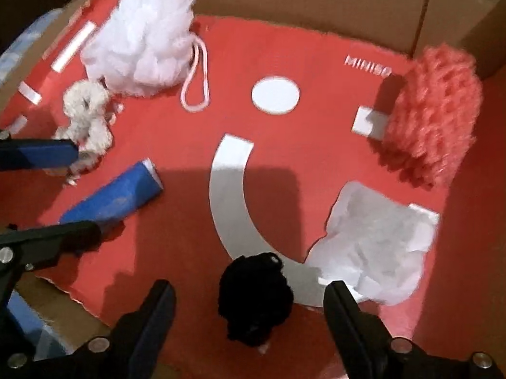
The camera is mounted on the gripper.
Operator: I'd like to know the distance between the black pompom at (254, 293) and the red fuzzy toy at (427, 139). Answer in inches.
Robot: 4 inches.
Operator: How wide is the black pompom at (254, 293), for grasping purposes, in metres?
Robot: 0.03 metres.
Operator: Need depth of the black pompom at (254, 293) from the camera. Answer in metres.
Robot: 0.12 metres.
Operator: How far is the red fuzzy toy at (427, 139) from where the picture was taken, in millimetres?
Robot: 124 millimetres.
